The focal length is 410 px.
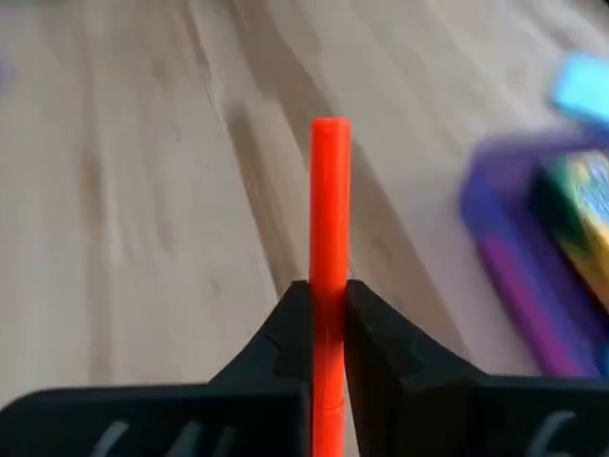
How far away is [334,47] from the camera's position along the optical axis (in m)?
0.35

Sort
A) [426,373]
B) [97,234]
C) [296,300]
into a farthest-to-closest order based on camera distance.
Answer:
[97,234] > [296,300] > [426,373]

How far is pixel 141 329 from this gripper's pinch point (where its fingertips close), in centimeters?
14.0

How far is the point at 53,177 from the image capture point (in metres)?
0.26

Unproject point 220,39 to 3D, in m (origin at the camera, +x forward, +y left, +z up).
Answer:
(0.348, 0.072, 0.161)

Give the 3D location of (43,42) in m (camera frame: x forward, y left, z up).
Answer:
(0.330, 0.216, 0.154)

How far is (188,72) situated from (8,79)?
0.14 meters

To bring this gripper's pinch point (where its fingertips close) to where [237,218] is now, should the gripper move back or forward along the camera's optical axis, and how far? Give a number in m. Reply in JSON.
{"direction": "forward", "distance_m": 0.141}

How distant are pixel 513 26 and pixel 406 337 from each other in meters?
0.42

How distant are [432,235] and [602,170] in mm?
109

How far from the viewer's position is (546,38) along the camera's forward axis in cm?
38.0

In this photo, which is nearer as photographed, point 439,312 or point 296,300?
point 296,300

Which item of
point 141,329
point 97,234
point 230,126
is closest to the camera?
point 141,329

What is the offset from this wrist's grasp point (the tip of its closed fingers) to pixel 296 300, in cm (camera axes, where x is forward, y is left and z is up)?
(-1.8, 0.9, 0.2)

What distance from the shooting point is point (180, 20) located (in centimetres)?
35.9

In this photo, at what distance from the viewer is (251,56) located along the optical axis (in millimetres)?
338

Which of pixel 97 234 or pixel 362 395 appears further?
pixel 97 234

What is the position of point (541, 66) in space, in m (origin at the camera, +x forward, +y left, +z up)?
(0.356, -0.203, 0.139)

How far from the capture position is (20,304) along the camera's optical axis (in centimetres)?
21.1

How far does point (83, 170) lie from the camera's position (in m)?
0.26

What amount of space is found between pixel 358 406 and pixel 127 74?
320mm

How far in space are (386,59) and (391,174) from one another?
127 mm

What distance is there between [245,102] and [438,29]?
0.657 ft

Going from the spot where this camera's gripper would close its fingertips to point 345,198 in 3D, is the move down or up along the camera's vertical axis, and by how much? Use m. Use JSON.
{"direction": "up", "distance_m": 0.025}

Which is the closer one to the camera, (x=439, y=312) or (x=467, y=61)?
(x=439, y=312)

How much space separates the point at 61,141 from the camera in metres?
0.27

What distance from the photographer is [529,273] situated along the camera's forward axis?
24.3 centimetres
